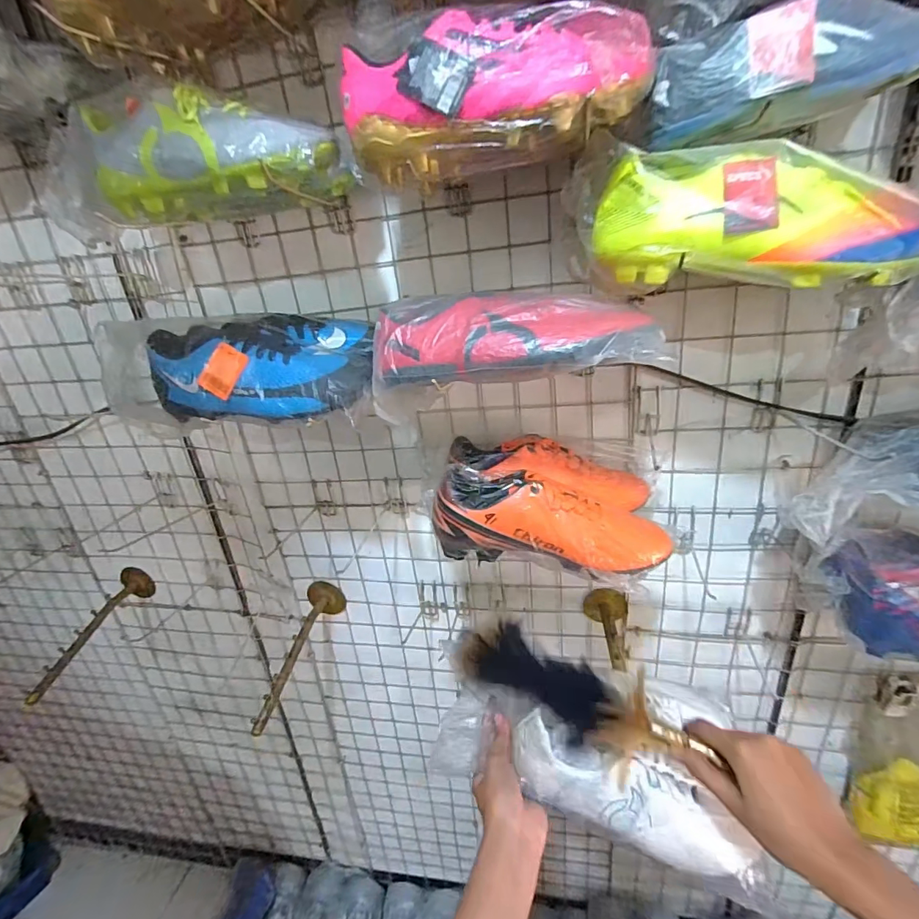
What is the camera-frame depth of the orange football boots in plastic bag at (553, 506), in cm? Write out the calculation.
Opposite edges: (431, 510), (674, 542)
Actual span parallel to the image plane ≈ 29.3 cm
Span in the image = √((674 − 431)² + (542 − 510)²) = 245 px
Focal length ≈ 460 px
Depth = focal length × actual span / span in the image = 460 × 29.3 / 245 = 55.0 cm
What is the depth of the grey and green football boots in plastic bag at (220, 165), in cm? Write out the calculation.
Opposite edges: (43, 187), (339, 137)
Actual span parallel to the image plane ≈ 32.3 cm
Span in the image = √((339 − 43)² + (187 − 137)²) = 300 px
Depth = focal length × actual span / span in the image = 460 × 32.3 / 300 = 49.5 cm
